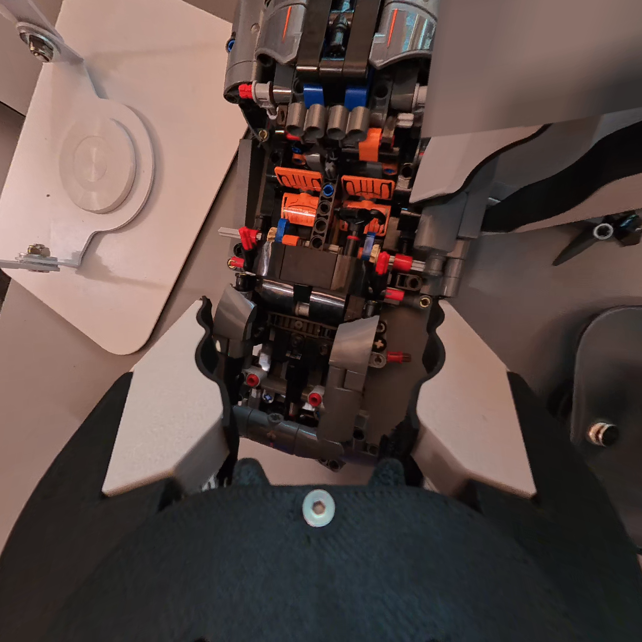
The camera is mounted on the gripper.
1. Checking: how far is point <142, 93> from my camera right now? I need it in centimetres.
about 17.7 centimetres
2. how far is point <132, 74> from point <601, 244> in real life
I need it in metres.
about 0.292 metres
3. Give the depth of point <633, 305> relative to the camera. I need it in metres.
about 0.118 metres
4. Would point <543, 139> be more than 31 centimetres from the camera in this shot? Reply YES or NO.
NO
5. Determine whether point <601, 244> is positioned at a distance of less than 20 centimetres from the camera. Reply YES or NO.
YES
